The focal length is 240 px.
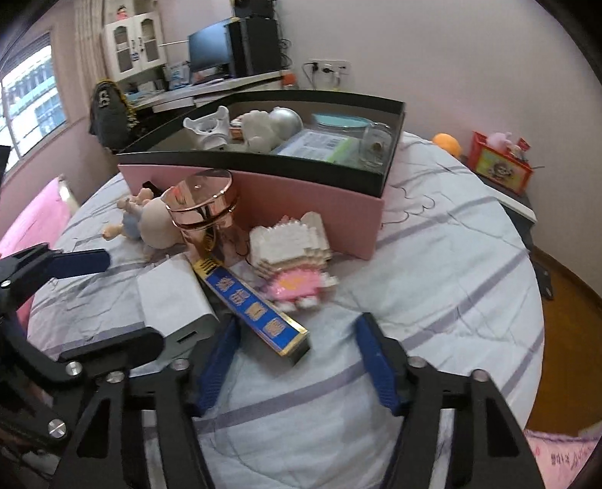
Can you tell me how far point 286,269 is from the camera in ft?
0.396

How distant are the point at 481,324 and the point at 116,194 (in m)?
0.391

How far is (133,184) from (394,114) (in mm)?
331

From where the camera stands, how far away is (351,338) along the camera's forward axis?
0.356ft

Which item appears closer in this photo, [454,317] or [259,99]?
[454,317]

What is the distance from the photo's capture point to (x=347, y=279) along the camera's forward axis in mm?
134

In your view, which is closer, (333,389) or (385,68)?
(333,389)

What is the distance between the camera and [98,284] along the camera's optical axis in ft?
0.449

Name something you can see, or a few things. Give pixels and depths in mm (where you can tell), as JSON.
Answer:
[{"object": "long blue-and-gold rectangular box", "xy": [254, 307], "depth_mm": 106}, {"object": "clear glass jar", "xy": [375, 146]}]

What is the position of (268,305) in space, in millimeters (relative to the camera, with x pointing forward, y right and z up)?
(106, -15, -28)

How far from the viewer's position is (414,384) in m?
0.064

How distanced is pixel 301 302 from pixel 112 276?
15.3 centimetres

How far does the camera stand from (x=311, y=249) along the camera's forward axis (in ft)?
0.395

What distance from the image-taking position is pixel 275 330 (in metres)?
0.097

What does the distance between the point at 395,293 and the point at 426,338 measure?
3.2 centimetres

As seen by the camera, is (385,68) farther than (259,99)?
Yes

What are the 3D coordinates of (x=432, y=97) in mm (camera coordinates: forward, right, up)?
(905, 681, 771)

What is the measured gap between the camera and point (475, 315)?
10.8 cm
